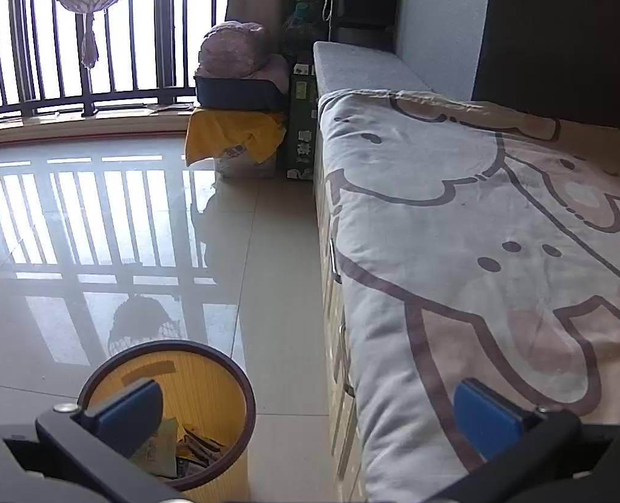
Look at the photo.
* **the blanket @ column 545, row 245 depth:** 374 mm
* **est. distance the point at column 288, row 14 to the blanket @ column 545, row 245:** 1655 mm
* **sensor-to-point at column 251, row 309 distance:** 1088 mm
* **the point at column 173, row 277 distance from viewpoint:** 1179 mm
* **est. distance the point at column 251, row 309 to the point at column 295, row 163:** 719 mm
